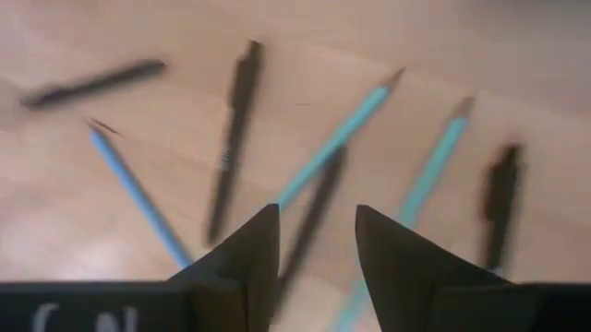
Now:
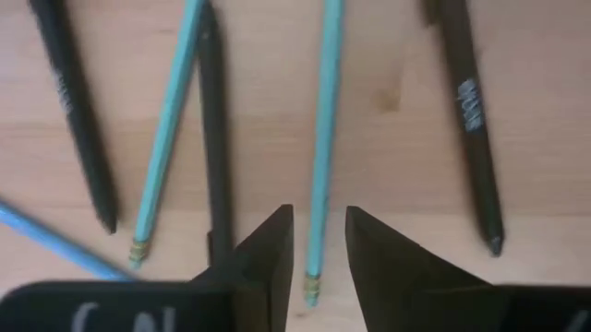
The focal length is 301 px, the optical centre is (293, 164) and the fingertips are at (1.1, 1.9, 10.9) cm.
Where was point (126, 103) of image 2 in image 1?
[259, 175]
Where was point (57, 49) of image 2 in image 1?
[235, 132]
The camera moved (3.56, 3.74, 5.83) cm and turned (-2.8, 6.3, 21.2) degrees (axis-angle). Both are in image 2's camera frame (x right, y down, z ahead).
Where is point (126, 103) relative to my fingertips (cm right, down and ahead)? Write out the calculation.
Same point in image 1: (259, 175)
Lens distortion: small
With the camera's turn undone = (259, 175) rotated by (2.8, -6.3, -21.2) degrees = (229, 179)
Shift in x = 229 − 126 = 103 px
Pixels from centre = 229 − 293 = -64 px
Depth = (focal length × move right − pixels from centre × move ahead) / shift = (301 × 3.56 − (-64) × 5.83) / 103 = (1071.56 − (-373.12)) / 103 = 1444.68 / 103 = 14.0 cm
Right of the camera = (x − centre x) × depth / focal length = (126 − 293) × 14.0 / 301 = -7.8 cm
Down from the camera = (y − centre y) × depth / focal length = (103 − 164) × 14.0 / 301 = -2.8 cm
Offset = (right, down, depth) − fingertips = (-7.8, -2.8, 14.0) − (1.1, 1.9, 10.9) = (-8.9, -4.7, 3.1) cm
Between the fingers? no
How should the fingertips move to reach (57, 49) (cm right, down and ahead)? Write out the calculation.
Same point in image 1: (235, 132)
Lens distortion: small
With the camera's turn undone = (235, 132) rotated by (2.8, -6.3, -21.2) degrees = (189, 146)
Shift in x = 189 − 57 = 132 px
Pixels from centre = 189 − 293 = -104 px
Depth = (focal length × move right − pixels from centre × move ahead) / shift = (301 × 3.56 − (-104) × 5.83) / 132 = (1071.56 − (-606.32)) / 132 = 1677.88 / 132 = 12.7 cm
Right of the camera ≈ -10.1 cm
Down from the camera ≈ -4.9 cm
Offset = (right, down, depth) − fingertips = (-10.1, -4.9, 12.7) − (1.1, 1.9, 10.9) = (-11.2, -6.8, 1.8) cm
Between the fingers? no
